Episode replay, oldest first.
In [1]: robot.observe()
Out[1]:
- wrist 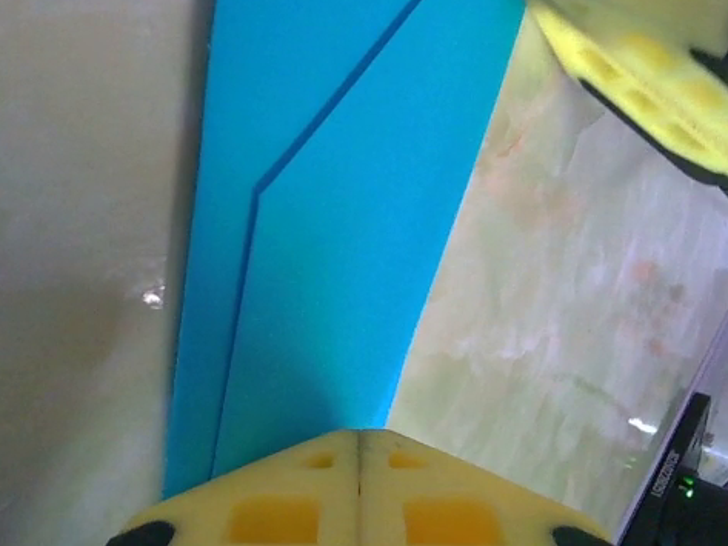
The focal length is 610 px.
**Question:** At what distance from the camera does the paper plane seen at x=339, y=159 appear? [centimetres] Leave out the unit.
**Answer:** 8.3

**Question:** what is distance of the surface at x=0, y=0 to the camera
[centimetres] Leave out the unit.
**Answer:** 4.7

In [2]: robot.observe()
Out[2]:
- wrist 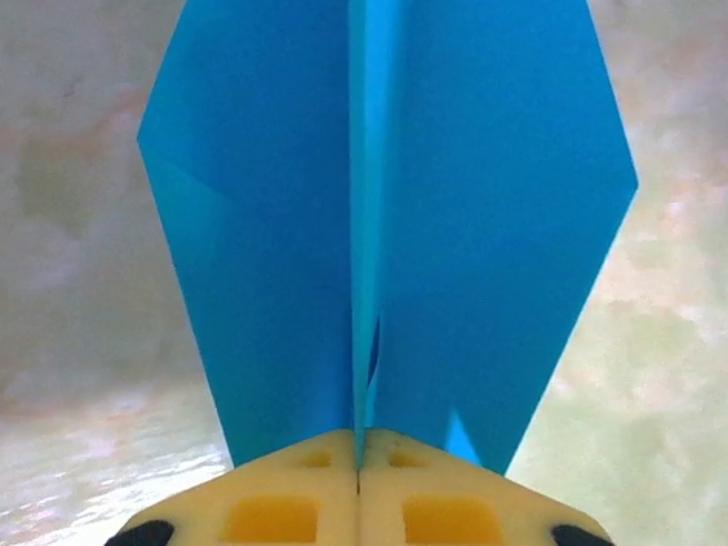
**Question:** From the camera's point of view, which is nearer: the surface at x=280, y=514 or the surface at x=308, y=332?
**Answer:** surface at x=280, y=514

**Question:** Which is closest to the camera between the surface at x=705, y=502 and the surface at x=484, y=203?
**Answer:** surface at x=484, y=203

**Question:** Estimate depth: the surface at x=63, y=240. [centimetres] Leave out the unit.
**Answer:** 12.1

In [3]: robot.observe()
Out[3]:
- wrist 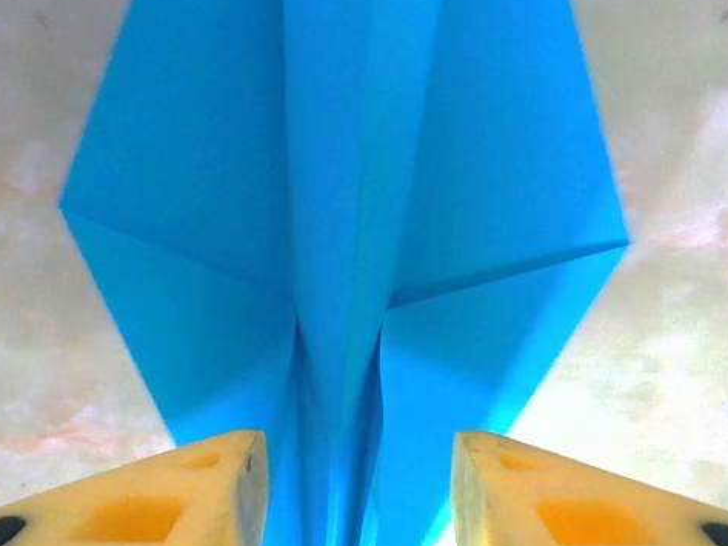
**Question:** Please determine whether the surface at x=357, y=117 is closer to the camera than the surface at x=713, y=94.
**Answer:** Yes

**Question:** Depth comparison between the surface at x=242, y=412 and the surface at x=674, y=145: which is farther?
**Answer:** surface at x=674, y=145

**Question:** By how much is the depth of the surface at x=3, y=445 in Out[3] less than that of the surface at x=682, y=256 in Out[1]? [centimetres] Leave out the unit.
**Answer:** 15.8

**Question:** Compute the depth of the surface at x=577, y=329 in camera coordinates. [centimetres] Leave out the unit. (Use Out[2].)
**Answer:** 17.2

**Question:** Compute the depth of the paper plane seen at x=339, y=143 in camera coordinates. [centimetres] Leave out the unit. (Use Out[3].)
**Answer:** 11.5

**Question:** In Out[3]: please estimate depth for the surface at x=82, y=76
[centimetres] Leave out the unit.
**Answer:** 13.2

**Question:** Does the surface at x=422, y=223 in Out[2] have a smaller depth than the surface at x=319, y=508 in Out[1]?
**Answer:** No

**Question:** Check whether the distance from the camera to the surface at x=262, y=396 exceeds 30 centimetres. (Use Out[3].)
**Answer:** No

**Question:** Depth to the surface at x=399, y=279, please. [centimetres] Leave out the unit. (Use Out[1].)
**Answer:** 10.2

